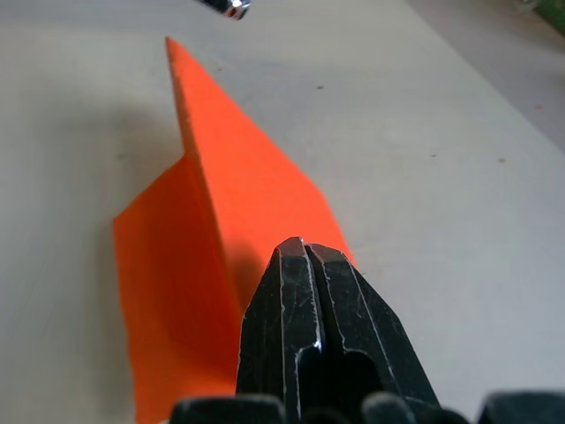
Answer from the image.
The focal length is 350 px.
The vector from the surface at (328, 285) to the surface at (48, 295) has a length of 0.100 m.
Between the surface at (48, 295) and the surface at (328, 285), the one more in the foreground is the surface at (328, 285).
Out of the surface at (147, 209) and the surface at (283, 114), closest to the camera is the surface at (147, 209).
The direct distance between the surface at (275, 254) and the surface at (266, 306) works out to 0.016 m.
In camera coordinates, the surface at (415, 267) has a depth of 0.152 m.
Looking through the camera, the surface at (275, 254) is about 0.081 m away.
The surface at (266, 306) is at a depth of 0.067 m.
